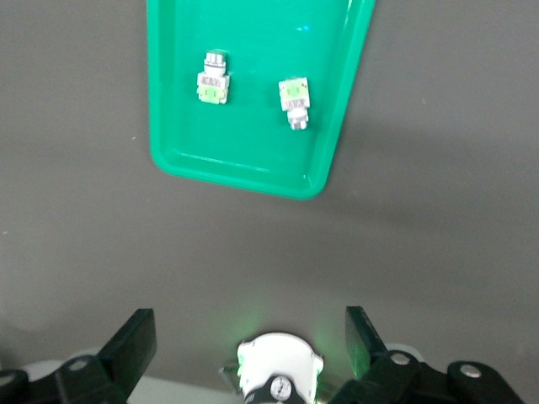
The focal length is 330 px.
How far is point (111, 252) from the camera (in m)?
0.638
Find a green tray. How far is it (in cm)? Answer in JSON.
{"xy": [240, 143], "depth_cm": 50.2}
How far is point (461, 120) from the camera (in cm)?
44.9
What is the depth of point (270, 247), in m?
0.591
